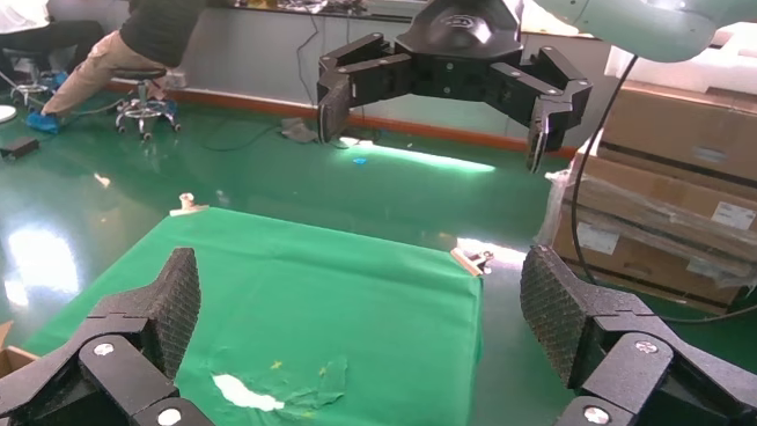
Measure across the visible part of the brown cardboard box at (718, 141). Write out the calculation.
True span ≈ 29.4 cm
Endpoints: (707, 186), (731, 95)
Span in the image = sqrt((731 - 707)^2 + (186 - 95)^2) = 94 px
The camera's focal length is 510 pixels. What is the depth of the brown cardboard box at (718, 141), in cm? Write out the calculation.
Depth = focal length * true span / span in the image = 510 * 29.4 / 94 = 159.5 cm
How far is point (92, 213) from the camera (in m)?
2.411
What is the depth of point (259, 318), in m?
0.707
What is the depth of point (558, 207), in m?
1.917
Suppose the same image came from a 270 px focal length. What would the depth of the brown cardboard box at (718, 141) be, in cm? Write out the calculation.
Depth = focal length * true span / span in the image = 270 * 29.4 / 94 = 84.4 cm
